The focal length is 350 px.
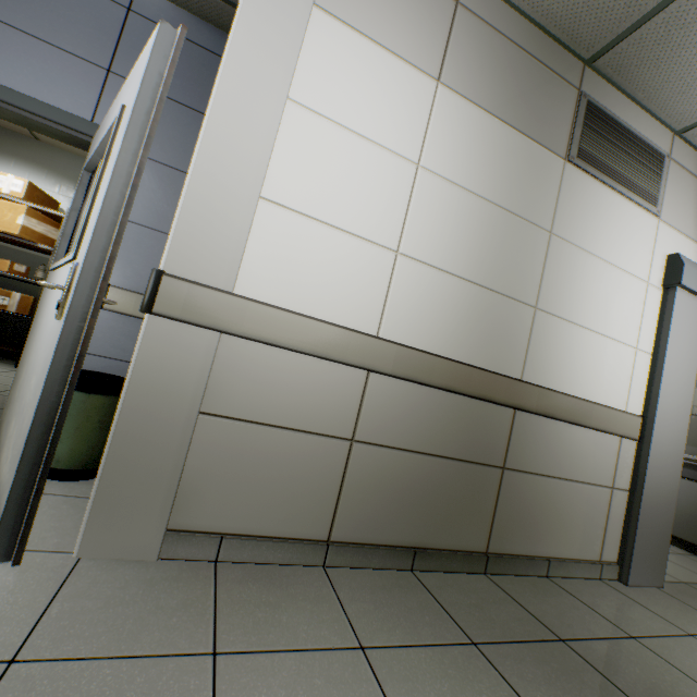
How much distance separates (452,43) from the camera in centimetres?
196

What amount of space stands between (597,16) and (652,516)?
3214 mm

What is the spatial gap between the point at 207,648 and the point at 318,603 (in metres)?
0.47

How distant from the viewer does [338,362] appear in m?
1.67

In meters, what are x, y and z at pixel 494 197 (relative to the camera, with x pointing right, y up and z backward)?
(0.87, 0.89, -2.06)

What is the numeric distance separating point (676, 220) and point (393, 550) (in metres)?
3.18

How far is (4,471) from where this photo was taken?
139 cm

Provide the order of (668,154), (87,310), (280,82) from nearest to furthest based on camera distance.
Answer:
(87,310) < (280,82) < (668,154)

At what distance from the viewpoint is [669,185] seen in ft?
8.66

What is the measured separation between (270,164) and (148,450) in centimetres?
135

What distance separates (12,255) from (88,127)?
4308 mm

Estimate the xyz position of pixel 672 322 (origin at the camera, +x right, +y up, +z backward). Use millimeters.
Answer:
(2341, 185, -2518)

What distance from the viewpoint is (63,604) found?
43.3 inches

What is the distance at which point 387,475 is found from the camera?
5.97 feet

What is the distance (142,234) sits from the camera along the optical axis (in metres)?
2.52

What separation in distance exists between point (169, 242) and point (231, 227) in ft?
0.85

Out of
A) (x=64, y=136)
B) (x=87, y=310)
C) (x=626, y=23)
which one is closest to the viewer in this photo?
(x=87, y=310)

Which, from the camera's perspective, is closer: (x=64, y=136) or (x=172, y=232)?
(x=172, y=232)

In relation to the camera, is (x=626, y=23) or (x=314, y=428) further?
(x=626, y=23)

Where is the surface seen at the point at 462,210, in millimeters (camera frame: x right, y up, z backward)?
(647, 784, -1982)

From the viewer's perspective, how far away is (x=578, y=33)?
213 cm

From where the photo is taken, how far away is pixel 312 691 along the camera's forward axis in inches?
39.9

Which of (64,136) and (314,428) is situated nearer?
(314,428)
